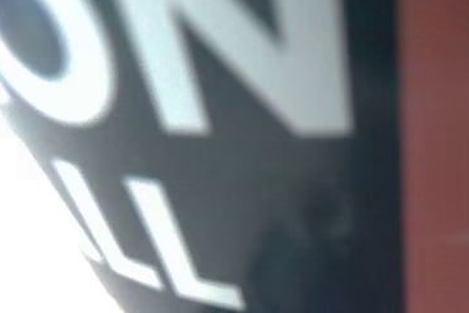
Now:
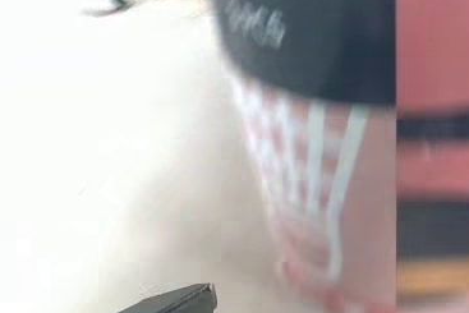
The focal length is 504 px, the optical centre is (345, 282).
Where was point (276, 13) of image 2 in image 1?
moved
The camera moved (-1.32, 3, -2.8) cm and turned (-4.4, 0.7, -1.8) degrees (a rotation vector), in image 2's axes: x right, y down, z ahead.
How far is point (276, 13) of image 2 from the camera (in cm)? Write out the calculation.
In image 1: it moved, so can't triangulate
Estimated depth ≈ 6.4 cm
